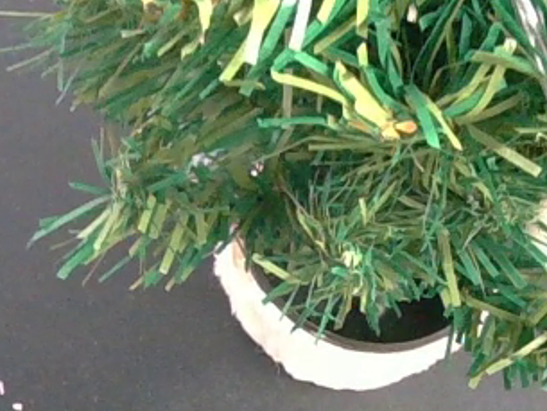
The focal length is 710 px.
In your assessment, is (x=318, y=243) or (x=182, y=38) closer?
(x=182, y=38)

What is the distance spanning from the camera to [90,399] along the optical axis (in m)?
0.288

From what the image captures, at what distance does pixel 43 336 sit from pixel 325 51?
235 millimetres

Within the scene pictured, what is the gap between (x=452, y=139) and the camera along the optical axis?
94mm

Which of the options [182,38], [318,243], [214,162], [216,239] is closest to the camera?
[182,38]

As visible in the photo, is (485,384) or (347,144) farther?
(485,384)

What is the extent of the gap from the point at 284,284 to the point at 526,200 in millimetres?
52

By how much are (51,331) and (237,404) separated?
0.084 meters

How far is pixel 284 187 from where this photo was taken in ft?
0.463

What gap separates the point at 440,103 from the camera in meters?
0.099

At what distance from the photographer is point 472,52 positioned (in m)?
0.095

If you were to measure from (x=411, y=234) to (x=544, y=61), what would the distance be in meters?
0.050

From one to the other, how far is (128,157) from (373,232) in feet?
0.180

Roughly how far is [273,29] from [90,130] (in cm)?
27.5

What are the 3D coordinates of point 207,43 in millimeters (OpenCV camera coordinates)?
(-9, -22, 98)

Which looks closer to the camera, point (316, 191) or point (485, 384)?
point (316, 191)

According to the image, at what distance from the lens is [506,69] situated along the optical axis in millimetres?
103

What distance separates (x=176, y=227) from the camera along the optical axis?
164 millimetres

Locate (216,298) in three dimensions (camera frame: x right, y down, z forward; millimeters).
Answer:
(-25, 41, 314)

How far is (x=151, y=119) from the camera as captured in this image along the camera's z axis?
0.481 feet

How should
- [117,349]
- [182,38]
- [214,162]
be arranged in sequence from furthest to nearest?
1. [117,349]
2. [214,162]
3. [182,38]

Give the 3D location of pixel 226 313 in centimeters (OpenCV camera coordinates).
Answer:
(-2.0, 4.7, 31.1)

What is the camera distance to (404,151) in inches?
4.04
